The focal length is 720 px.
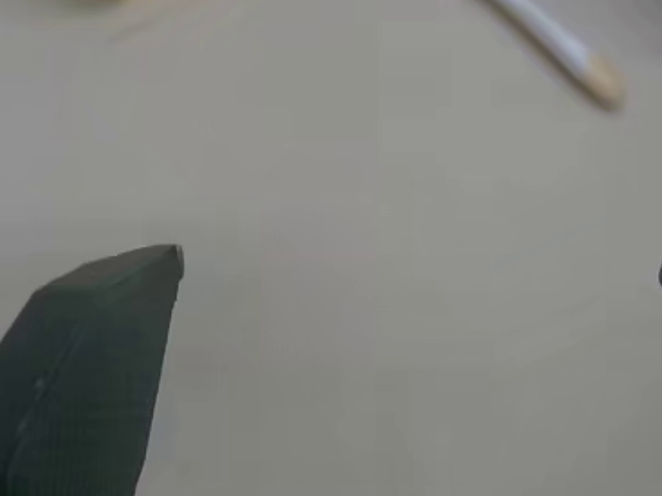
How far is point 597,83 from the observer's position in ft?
0.96

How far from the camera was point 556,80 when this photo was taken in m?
0.30

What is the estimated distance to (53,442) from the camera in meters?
0.07

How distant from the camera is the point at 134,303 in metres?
0.08

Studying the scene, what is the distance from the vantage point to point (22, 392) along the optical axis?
0.06 metres

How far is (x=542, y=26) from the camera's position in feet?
1.01

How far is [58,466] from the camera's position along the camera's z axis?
66 mm
